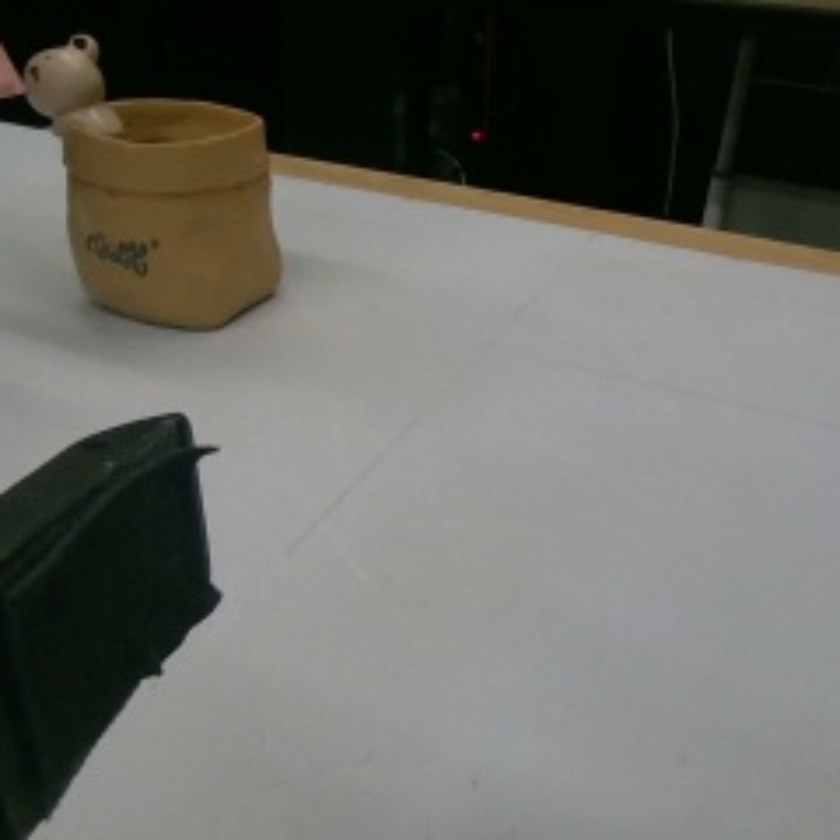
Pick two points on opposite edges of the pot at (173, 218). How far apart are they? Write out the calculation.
Physical size ≈ 8.0 cm
Opposite edges: (68, 204), (264, 149)
Apparent size = √((264 − 68)² + (204 − 149)²) = 204 px
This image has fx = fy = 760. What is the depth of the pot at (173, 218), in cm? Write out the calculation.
Depth = focal length × physical size ÷ apparent size = 760 × 8.0 ÷ 204 = 29.8 cm
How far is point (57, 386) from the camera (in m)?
0.276
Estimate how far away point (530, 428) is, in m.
0.265
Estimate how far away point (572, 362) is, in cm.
30.6
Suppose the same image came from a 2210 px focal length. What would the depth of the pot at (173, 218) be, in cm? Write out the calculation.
Depth = focal length × physical size ÷ apparent size = 2210 × 8.0 ÷ 204 = 86.7 cm
